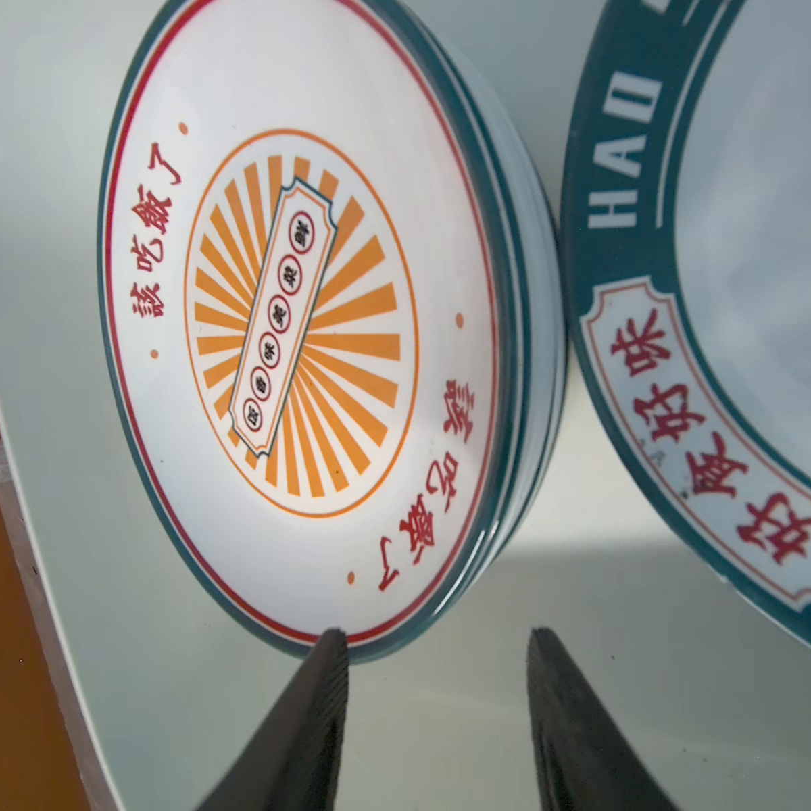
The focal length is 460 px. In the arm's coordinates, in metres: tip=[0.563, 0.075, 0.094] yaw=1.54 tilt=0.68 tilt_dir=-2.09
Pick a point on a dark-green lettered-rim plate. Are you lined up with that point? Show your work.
Dark-green lettered-rim plate: pixel (716, 457)
Where the gripper would land, going straight down: (557, 520)
Error right in the picture ≈ 0.045 m
Error up in the picture ≈ 0.033 m
Picture right, in the arm's axes = (cos(yaw), sin(yaw)) = (cos(1.54), sin(1.54)) = (0.031, 1.000)
Picture up, in the arm's axes = (-sin(yaw), cos(yaw)) = (-1.000, 0.031)
Move = error right × picture right + error up × picture up = 0.045 × (0.031, 1.000) + 0.033 × (-1.000, 0.031) = (-0.032, 0.046) m
Goal = tip + move = (0.563, 0.075) + (-0.032, 0.046) = (0.531, 0.121) m
Distance to move = √((-0.032)² + 0.046²) = 0.056 m
Lined up (within 0.02 m)? 0.056 ≥ 0.02, so no
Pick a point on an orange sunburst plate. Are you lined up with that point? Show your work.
Orange sunburst plate: pixel (295, 330)
Where the gripper would land, going straight down: (557, 520)
Error right in the picture ≈ -0.080 m
Error up in the picture ≈ 0.060 m
Picture right, in the arm's axes = (cos(yaw), sin(yaw)) = (cos(1.54), sin(1.54)) = (0.031, 1.000)
Picture up, in the arm's axes = (-sin(yaw), cos(yaw)) = (-1.000, 0.031)
Move = error right × picture right + error up × picture up = -0.080 × (0.031, 1.000) + 0.060 × (-1.000, 0.031) = (-0.062, -0.078) m
Goal = tip + move = (0.563, 0.075) + (-0.062, -0.078) = (0.501, -0.003) m
Distance to move = √((-0.062)² + (-0.078)²) = 0.100 m
Lined up (within 0.02 m)? 0.100 ≥ 0.02, so no
